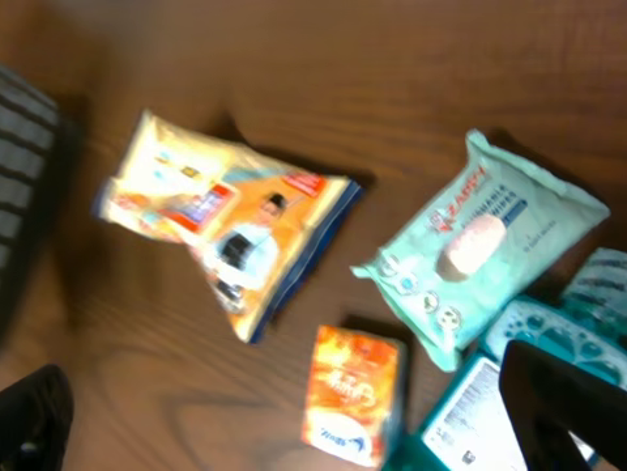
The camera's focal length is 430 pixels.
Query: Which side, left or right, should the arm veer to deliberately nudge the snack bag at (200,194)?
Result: left
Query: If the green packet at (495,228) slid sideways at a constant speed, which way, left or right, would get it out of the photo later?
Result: left
